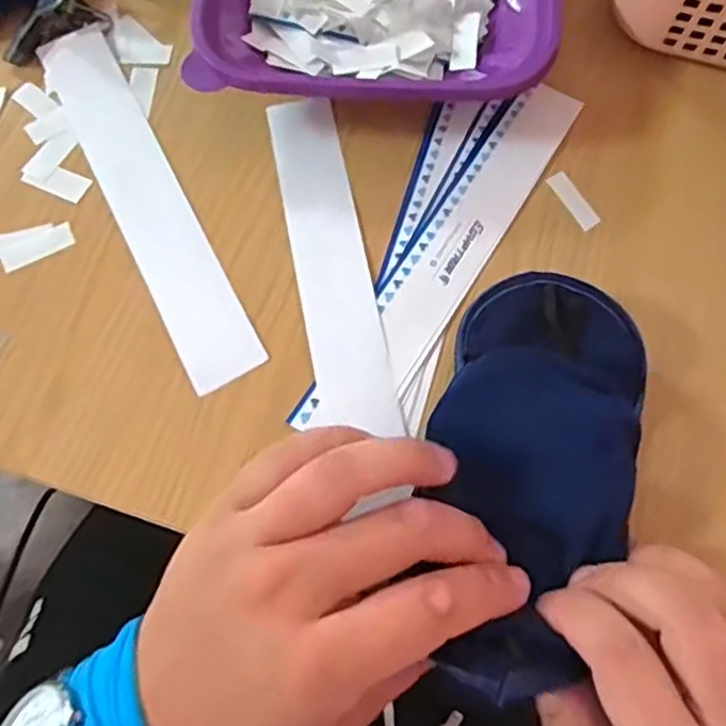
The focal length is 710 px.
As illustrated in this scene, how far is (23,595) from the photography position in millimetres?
563

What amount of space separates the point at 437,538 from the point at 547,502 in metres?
0.049

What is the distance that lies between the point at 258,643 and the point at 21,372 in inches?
7.05

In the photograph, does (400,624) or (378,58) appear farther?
(378,58)

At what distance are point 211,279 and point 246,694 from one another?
17.8 centimetres

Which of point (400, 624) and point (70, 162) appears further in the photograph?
point (70, 162)

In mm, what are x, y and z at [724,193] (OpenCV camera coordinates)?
(187, -87, 340)

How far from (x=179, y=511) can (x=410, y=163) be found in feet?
0.646

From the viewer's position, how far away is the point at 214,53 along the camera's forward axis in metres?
0.339

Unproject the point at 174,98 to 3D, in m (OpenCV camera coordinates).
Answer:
(-0.102, -0.144, 0.378)

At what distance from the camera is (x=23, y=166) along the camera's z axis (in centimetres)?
37.7

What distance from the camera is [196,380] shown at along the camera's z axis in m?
0.339

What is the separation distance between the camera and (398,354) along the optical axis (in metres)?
0.333

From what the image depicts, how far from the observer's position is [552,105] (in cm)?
35.5

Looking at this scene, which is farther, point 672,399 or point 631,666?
point 672,399

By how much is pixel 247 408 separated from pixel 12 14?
0.871 feet

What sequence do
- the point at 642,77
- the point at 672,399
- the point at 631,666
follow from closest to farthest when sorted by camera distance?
the point at 631,666 → the point at 672,399 → the point at 642,77

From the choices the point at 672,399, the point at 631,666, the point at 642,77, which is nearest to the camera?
the point at 631,666

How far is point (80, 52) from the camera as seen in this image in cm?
38.7

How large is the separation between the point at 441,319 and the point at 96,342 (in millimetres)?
163

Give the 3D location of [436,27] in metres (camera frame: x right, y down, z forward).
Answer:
(0.040, -0.183, 0.362)

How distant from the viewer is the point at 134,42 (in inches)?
15.41

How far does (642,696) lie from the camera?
0.248m
